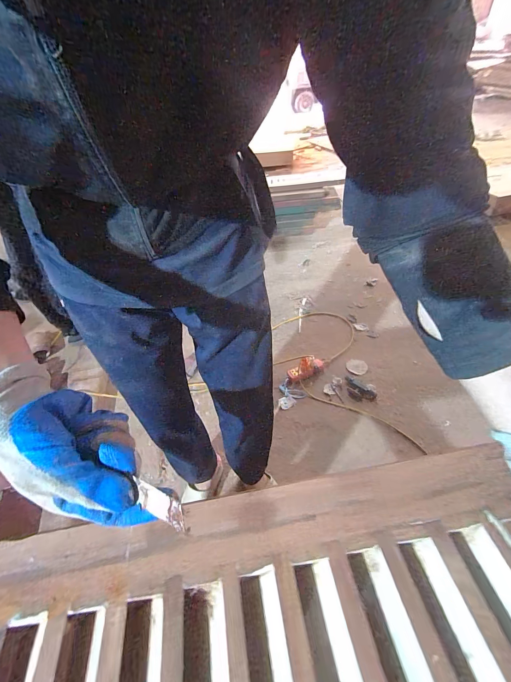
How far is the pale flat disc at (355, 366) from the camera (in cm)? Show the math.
Opposite edges: (345, 367), (368, 367)
Real span ≈ 9.8 cm
Span in pixels = 368 - 345 = 23 px
Focal length ≈ 290 px
Distance = focal length × real span / span in pixels = 290 × 9.8 / 23 = 123.6 cm
